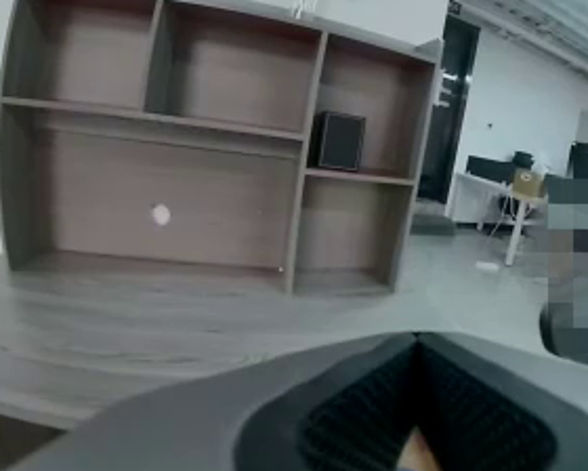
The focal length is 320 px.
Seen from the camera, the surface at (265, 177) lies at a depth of 74.1 cm.
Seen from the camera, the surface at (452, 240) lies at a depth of 315.1 cm.
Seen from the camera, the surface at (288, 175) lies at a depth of 74.3 cm.
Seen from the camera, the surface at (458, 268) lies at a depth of 253.9 cm.
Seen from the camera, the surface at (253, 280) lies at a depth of 75.1 cm.
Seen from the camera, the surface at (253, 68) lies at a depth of 65.7 cm.
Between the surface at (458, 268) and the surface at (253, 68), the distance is 251.1 cm.
